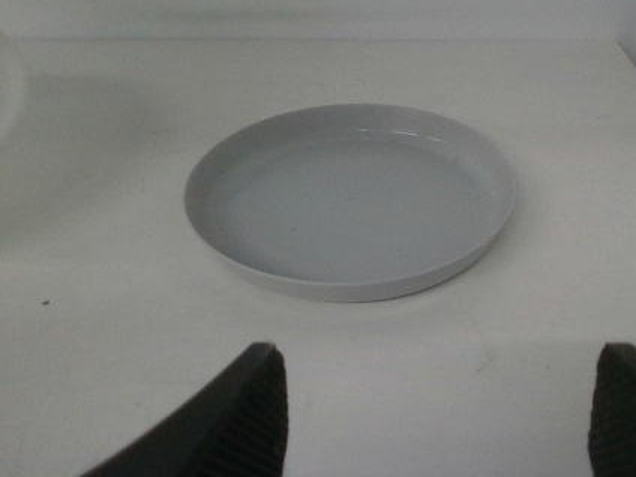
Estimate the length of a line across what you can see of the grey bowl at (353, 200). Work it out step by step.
Real size: about 18.5 cm
Opposite edges: (185, 203), (516, 203)
Size in pixels = 516 - 185 = 331 px
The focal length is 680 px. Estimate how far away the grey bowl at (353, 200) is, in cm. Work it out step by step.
Distance from the camera = focal length * real size / size in pixels = 680 * 18.5 / 331 = 38.0 cm
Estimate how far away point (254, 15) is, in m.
0.613
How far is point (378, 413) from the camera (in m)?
0.286
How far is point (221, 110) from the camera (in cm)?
50.6
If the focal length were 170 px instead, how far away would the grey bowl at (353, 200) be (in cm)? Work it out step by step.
Distance from the camera = focal length * real size / size in pixels = 170 * 18.5 / 331 = 9.5 cm
